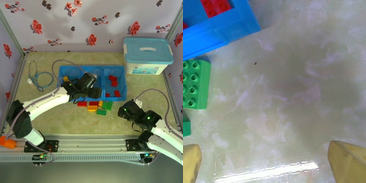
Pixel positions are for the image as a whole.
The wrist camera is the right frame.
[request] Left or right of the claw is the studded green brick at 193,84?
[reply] left
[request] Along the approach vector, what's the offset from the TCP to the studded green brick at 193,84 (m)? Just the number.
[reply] 0.105
